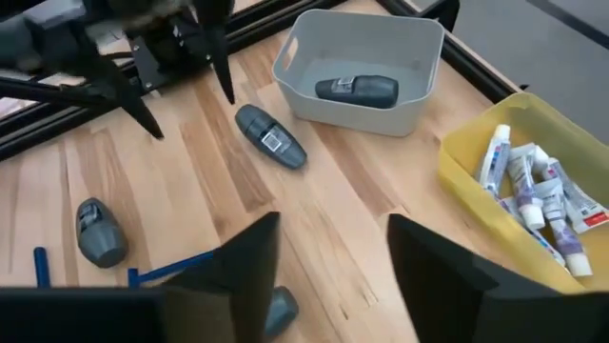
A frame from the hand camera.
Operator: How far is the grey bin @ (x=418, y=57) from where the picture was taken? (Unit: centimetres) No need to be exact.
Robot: 43 centimetres
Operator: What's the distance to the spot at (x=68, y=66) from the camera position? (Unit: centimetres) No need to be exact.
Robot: 20 centimetres
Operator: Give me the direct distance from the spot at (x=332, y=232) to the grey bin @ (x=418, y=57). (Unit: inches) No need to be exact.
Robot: 11 inches
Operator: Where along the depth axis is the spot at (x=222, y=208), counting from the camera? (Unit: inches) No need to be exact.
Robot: 16 inches
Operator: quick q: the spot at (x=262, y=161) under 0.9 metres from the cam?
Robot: yes
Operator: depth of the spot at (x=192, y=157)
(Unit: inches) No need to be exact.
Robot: 18 inches
